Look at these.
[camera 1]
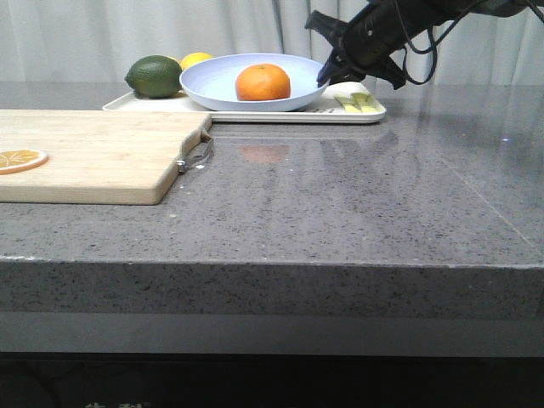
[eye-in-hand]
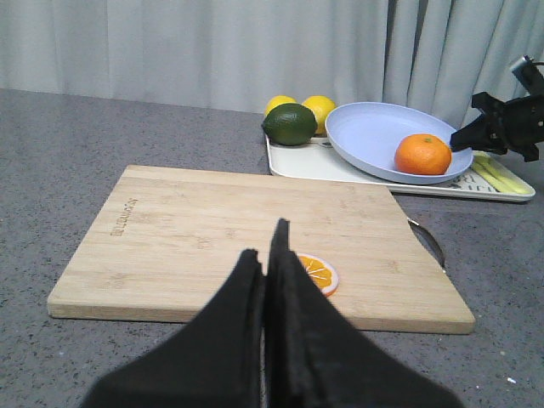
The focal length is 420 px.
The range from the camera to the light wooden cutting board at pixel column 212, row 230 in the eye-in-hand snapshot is 407 millimetres.
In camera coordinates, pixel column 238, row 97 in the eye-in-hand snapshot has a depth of 821 millimetres.
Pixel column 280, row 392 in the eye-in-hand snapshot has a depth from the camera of 78 millimetres.
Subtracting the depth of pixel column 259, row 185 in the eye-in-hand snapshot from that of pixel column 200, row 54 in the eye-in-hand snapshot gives 271 millimetres.
